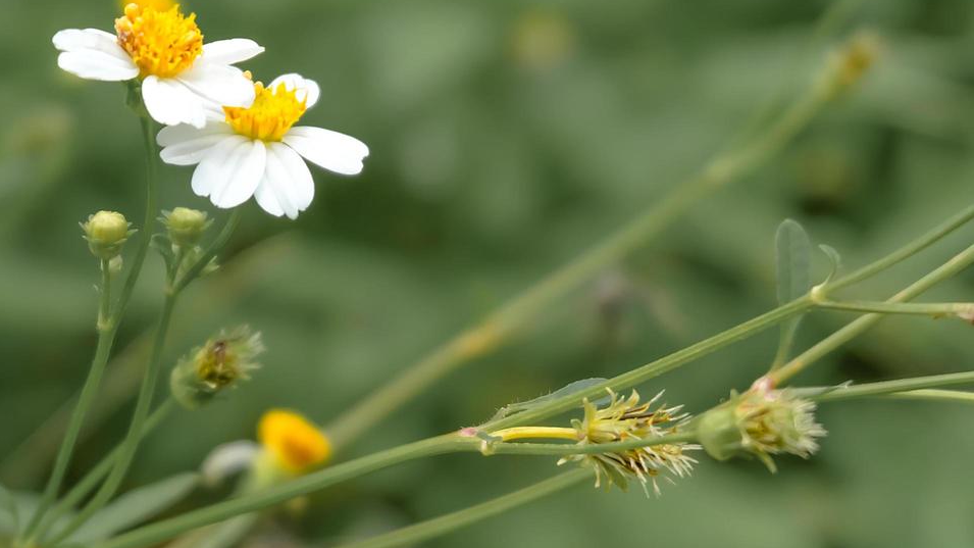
Compute the norm of the vector from the point at (141, 40) to the seed head at (634, 429). I need it in inches. Just the number.
Answer: 3.6
How far off is the seed head at (634, 429) from whoever took this picture, in inches? Just the number.
Answer: 11.3
i need the depth for the point at (285, 172)
I need it in inches. Just the number.
Answer: 12.4
